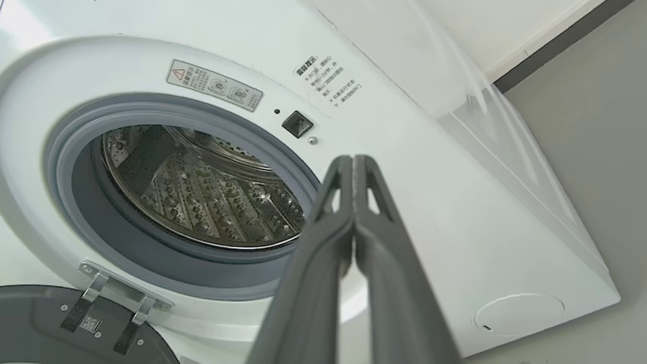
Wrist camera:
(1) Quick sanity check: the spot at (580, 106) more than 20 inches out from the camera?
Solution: Yes.
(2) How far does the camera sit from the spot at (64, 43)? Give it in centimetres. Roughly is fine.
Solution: Roughly 31 centimetres.
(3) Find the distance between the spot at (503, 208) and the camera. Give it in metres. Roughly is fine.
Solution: Roughly 0.37 metres.
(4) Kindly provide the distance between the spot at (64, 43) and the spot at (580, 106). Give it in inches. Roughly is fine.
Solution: Roughly 33 inches.
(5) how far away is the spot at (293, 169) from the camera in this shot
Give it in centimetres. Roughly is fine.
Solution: Roughly 39 centimetres.
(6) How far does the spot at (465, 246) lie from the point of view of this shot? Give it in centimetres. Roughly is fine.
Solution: Roughly 41 centimetres.
